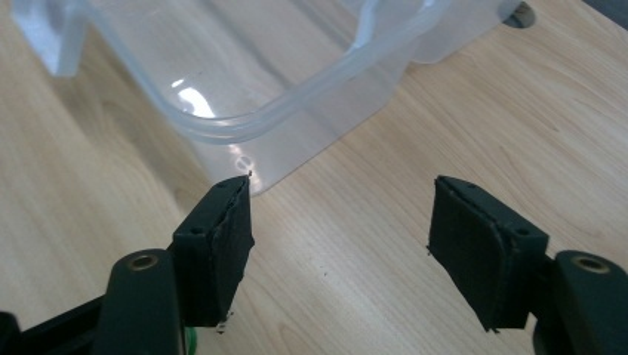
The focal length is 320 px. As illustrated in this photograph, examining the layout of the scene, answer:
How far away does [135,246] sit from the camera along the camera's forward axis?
0.210 meters

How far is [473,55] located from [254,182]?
246mm

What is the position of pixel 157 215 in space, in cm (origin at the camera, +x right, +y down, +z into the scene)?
(-10.7, 2.6, 22.0)

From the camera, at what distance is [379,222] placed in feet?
0.763

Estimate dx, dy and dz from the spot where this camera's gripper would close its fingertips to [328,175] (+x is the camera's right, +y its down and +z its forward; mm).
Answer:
(2, -8, 132)

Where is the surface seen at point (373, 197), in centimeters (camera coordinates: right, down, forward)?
(4.5, 1.5, 24.0)

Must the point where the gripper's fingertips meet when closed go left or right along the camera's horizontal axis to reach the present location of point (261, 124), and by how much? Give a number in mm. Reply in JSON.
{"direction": "left", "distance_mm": 32}

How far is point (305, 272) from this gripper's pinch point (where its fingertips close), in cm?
11.7

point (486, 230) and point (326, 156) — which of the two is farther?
point (326, 156)

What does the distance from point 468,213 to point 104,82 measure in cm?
28.7

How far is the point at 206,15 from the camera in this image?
0.978 ft

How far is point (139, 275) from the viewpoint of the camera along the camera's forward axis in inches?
2.46

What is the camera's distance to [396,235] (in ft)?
0.754

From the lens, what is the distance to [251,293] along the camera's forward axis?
20.5cm

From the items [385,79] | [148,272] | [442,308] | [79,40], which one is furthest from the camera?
[385,79]

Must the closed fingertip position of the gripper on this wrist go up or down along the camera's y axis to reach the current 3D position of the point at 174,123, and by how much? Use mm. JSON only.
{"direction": "up", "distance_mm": 31}

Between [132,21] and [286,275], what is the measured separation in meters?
0.262

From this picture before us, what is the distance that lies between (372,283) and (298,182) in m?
0.087

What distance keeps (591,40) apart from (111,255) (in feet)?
1.595

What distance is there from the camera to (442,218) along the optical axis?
3.64 inches

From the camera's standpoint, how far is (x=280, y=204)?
0.231 meters

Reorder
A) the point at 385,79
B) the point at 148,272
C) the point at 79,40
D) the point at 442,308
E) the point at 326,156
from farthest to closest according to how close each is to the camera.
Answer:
the point at 385,79
the point at 326,156
the point at 442,308
the point at 79,40
the point at 148,272

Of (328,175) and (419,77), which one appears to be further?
(419,77)

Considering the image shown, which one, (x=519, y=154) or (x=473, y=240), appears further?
(x=519, y=154)

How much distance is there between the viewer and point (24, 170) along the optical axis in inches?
8.78

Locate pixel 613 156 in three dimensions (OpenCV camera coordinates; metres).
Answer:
(0.262, -0.018, 0.279)

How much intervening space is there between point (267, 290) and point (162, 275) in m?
0.154
